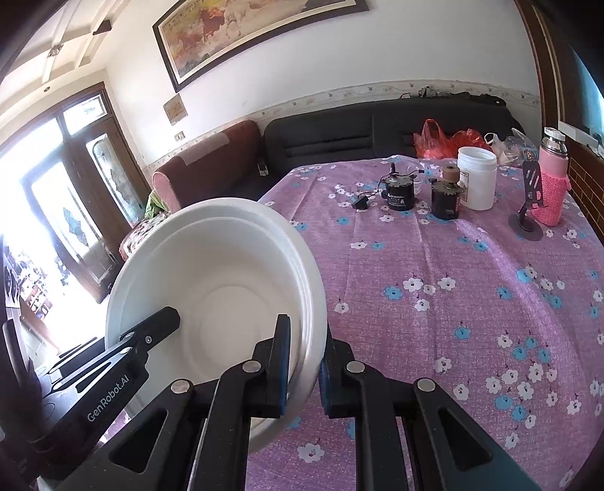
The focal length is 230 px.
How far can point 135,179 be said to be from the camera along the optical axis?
8.327 ft

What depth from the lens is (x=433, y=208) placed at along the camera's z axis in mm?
364

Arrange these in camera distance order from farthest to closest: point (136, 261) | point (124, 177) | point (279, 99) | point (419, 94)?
point (124, 177), point (279, 99), point (419, 94), point (136, 261)

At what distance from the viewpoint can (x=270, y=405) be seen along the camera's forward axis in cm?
6.1

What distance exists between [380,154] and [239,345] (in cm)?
138.2

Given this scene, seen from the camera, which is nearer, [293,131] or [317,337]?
[317,337]

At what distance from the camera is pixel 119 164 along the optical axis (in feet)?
7.444

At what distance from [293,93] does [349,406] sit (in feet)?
6.278

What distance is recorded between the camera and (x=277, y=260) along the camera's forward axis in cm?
12.5

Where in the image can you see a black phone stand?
(533, 179)

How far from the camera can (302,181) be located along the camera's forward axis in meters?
0.638

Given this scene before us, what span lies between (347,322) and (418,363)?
0.330 feet

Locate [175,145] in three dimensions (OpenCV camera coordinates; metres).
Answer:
(-1.425, -1.342, 2.191)

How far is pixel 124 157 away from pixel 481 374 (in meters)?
3.695

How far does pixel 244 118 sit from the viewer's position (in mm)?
1724

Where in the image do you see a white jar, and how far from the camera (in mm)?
(476, 178), 301 mm

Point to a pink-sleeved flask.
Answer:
[552,181]

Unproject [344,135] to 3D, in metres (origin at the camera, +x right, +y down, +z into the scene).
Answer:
(0.302, -0.804, 1.314)

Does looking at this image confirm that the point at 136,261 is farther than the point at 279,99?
No

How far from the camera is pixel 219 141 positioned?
4.573 ft
